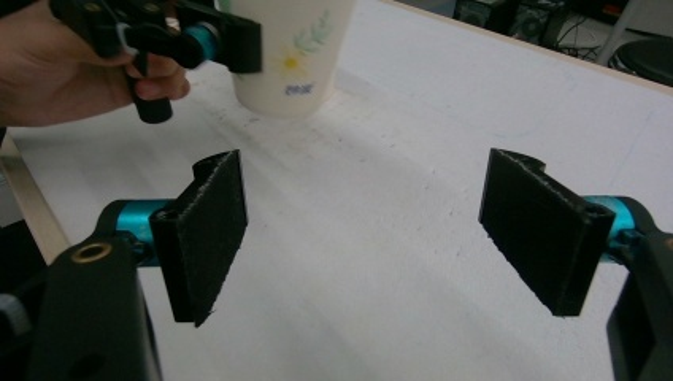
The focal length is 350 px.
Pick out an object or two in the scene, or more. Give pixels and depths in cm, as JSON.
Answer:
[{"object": "paper cup", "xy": [289, 54], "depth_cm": 28.6}]

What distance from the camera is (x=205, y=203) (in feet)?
0.273

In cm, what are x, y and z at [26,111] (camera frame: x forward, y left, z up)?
(21.0, 19.0, 4.8)

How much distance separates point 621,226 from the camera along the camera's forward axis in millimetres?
79

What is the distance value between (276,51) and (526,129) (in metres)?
0.229

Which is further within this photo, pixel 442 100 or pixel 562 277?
pixel 442 100

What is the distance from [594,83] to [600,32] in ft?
6.664

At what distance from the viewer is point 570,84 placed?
0.368m

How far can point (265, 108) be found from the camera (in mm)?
320

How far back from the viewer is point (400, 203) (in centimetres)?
24.4

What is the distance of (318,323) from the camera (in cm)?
18.4

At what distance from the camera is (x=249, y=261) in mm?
210

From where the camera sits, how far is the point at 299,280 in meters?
0.201

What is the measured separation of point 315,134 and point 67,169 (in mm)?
196

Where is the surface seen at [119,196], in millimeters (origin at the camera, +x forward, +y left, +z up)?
(245, 155, -4)

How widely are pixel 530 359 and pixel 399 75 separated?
0.971 feet

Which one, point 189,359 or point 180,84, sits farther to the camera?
point 180,84
